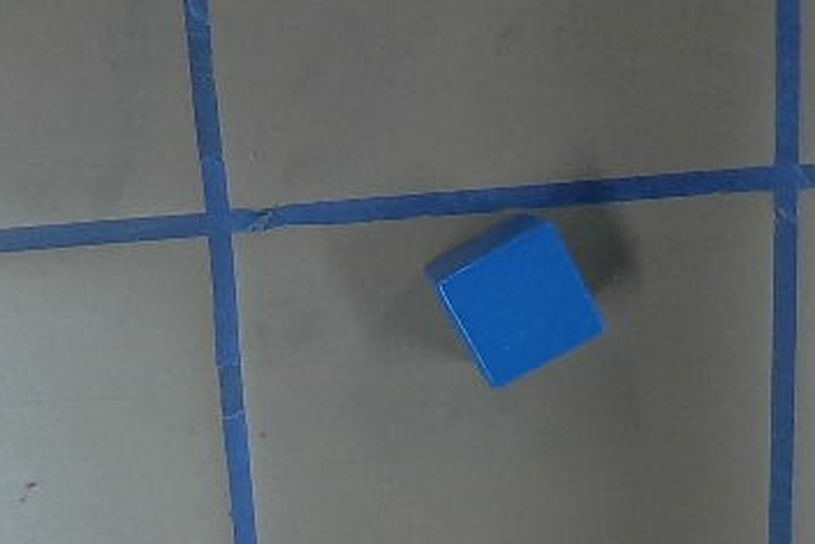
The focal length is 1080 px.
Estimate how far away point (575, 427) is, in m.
0.473
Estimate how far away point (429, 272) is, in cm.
44.4
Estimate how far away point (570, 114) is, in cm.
44.6
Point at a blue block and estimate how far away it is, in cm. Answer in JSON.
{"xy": [512, 292], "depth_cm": 41.1}
